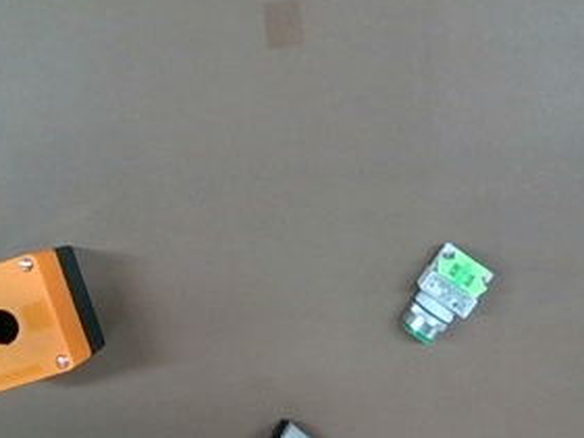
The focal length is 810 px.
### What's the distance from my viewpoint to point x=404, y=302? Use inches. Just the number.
21.4

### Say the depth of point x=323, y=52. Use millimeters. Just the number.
537

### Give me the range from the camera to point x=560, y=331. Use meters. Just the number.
0.536

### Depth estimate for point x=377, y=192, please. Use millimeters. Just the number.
541

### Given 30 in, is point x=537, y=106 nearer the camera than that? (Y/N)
Y

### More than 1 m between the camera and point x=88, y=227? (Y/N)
N

